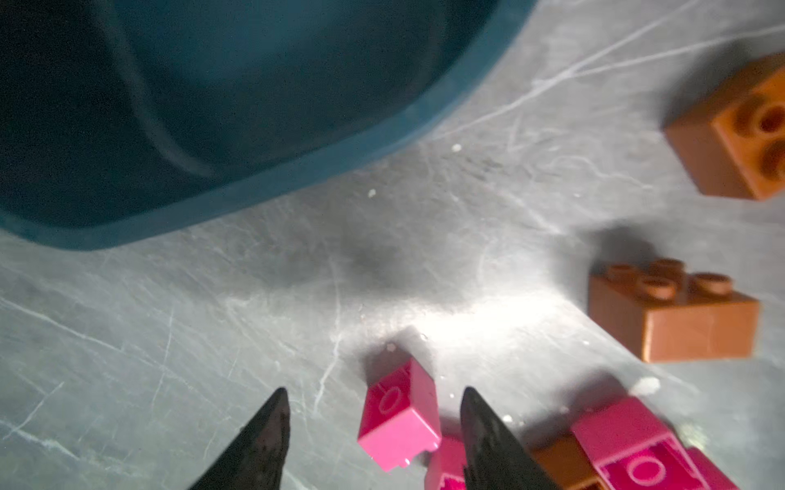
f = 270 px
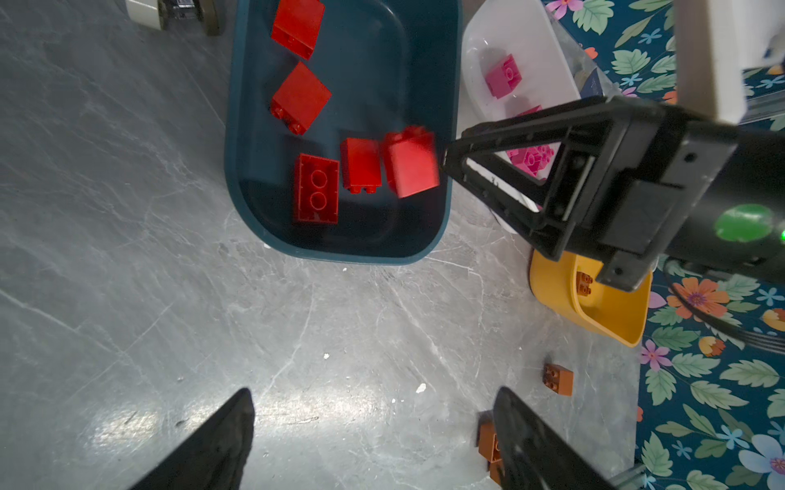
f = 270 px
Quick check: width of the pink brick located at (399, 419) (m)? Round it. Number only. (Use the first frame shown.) 0.04
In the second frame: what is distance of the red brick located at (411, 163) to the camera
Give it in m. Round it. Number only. 0.20
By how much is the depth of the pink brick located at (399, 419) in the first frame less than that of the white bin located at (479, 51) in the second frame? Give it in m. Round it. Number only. 0.22
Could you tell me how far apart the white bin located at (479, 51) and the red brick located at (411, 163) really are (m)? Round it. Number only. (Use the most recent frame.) 0.23
